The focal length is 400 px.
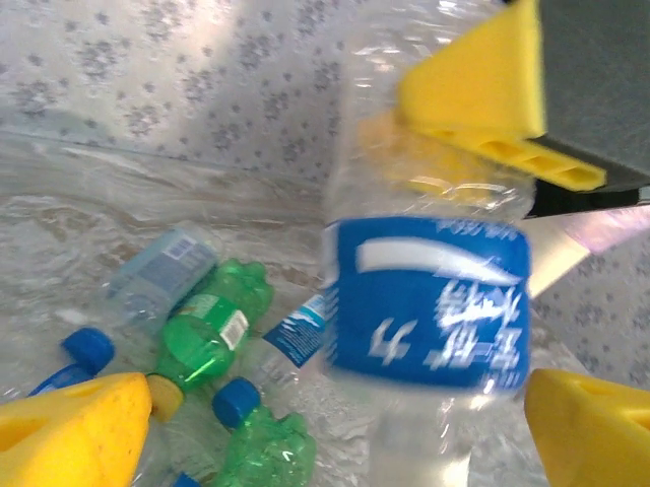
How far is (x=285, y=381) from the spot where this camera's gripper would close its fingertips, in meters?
0.23

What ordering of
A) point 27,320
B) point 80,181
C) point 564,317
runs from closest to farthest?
point 27,320
point 80,181
point 564,317

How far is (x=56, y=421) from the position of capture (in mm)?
68

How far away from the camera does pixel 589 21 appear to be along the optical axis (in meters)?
0.10

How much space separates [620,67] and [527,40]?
0.03 meters

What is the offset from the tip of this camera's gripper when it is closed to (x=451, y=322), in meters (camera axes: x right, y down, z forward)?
(0.029, -0.016, 0.005)

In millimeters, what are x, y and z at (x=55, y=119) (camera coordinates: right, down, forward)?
(-334, -152, 479)

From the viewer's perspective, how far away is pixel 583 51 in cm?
9.7

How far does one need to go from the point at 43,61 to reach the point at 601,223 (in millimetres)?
587

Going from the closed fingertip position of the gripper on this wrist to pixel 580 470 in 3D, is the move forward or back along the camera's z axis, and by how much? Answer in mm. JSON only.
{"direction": "back", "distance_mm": 19}

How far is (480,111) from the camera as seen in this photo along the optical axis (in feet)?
0.33

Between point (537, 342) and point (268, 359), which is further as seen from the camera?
point (537, 342)

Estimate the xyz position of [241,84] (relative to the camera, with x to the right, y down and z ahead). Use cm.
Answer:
(-12.2, -21.9, 54.6)

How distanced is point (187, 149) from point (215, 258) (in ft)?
0.91

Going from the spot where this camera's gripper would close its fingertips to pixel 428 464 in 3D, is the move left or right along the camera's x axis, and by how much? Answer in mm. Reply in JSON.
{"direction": "right", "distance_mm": 26}

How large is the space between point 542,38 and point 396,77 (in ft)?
0.13

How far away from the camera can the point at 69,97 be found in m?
0.47

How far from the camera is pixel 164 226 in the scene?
1.455ft

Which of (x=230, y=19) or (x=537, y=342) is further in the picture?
(x=537, y=342)

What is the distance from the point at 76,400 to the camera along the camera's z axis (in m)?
0.08

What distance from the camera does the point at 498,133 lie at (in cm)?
9.9

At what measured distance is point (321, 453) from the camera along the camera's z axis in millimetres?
329

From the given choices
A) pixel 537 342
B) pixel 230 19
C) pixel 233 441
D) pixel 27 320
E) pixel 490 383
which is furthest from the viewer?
pixel 537 342

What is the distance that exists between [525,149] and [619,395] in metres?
0.06

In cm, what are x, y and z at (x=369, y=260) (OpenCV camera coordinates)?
(1.1, 0.4, 10.7)

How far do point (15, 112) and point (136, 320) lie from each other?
0.34 metres
